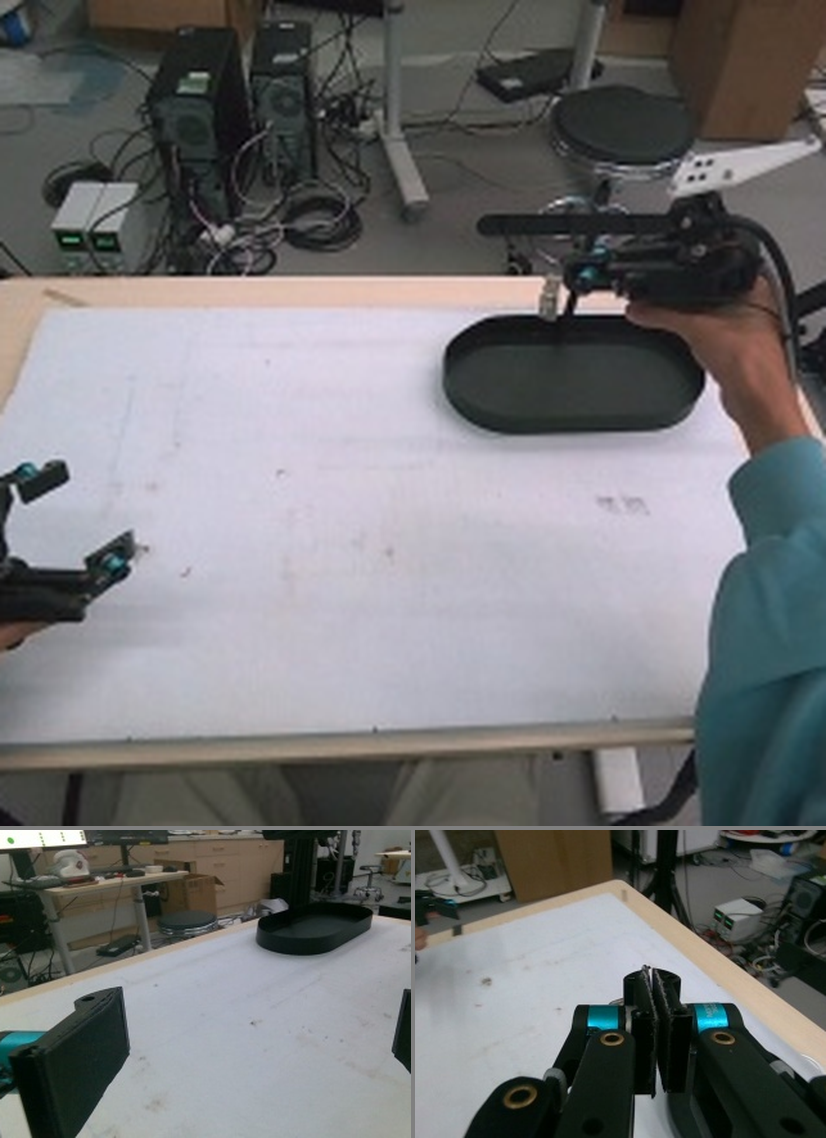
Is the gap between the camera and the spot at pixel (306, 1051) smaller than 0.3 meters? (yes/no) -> Yes
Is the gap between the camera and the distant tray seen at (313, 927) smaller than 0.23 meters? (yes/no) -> No
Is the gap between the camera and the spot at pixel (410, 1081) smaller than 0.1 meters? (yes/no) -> No
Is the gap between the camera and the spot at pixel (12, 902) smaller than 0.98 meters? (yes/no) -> No
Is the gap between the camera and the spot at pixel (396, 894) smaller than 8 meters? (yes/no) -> Yes
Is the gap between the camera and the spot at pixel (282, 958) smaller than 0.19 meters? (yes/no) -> No
